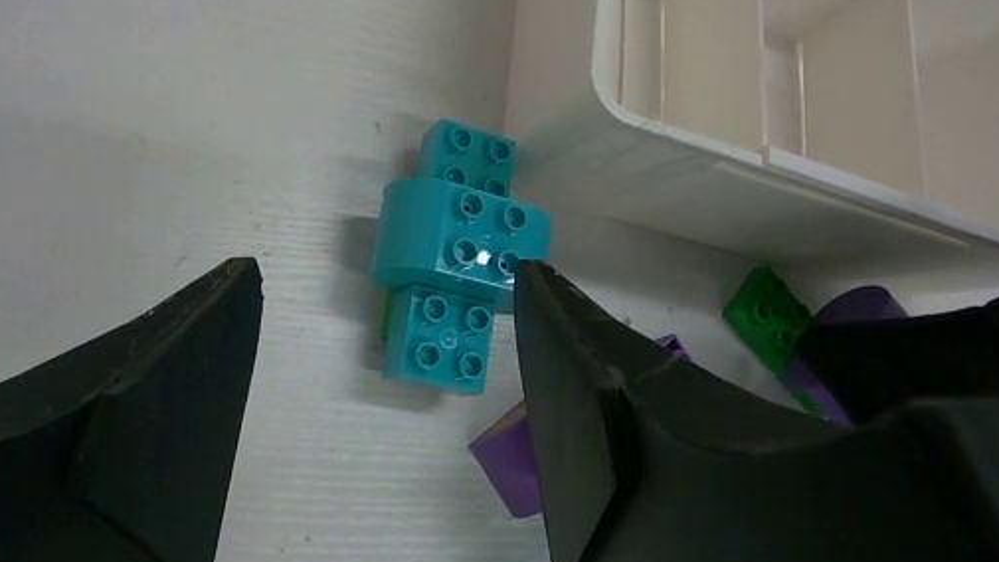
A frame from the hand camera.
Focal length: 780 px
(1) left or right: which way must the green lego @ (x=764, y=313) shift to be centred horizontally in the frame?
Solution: left
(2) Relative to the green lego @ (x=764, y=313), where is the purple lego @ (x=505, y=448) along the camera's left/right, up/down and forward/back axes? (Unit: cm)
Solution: left 12.1, down 3.6, back 6.8
